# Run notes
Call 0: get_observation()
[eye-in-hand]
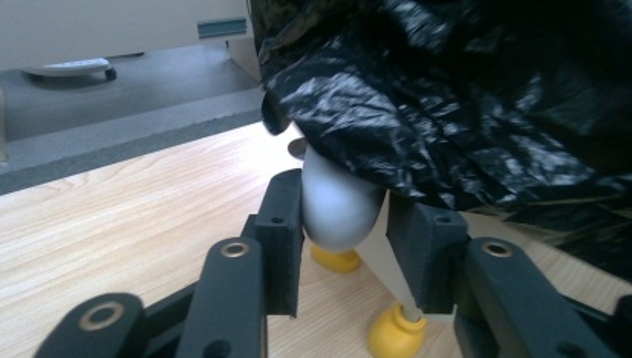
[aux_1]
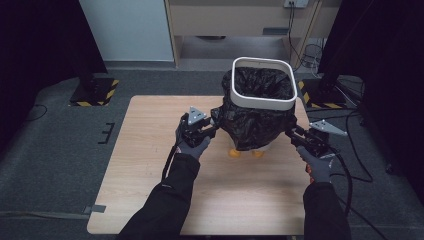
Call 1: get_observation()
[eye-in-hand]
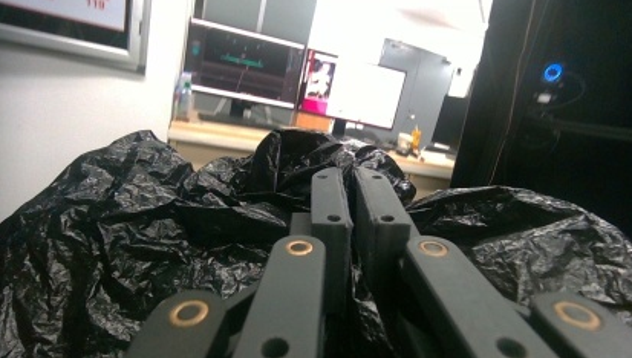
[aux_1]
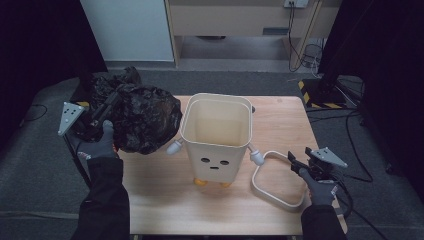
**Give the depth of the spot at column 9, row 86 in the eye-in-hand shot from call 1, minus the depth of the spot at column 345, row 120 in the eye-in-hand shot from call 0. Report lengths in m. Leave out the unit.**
1.038

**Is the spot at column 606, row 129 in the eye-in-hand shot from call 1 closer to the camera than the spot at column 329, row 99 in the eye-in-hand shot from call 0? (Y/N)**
N

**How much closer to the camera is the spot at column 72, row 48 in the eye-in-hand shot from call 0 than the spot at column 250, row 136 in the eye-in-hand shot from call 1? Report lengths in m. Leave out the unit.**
0.349

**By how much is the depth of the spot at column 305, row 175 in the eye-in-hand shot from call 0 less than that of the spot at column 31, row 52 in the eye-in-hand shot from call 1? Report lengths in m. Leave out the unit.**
1.014

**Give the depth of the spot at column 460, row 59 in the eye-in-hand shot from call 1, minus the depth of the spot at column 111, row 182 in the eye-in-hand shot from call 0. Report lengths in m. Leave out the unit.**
3.615

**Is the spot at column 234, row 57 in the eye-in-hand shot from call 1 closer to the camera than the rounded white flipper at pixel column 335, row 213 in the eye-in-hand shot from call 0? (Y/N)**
N

